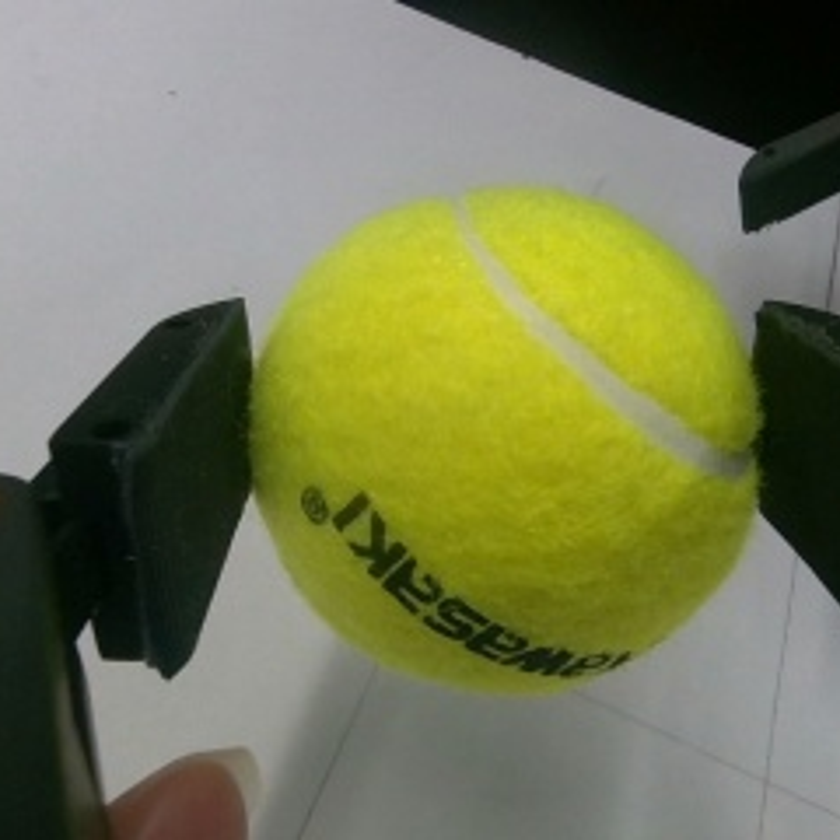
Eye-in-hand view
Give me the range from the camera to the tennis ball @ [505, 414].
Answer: around 82 mm
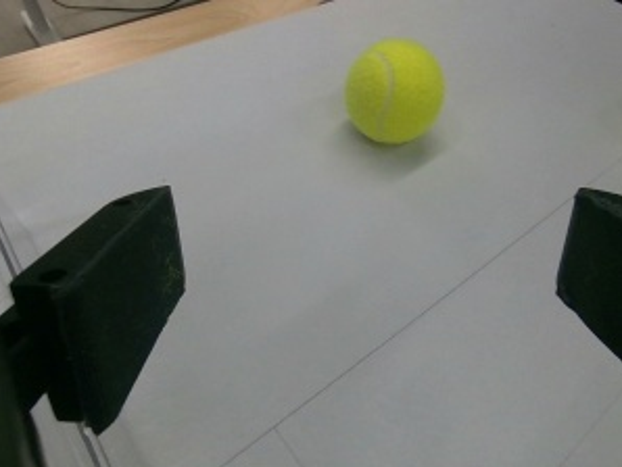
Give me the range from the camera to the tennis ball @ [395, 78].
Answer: around 272 mm
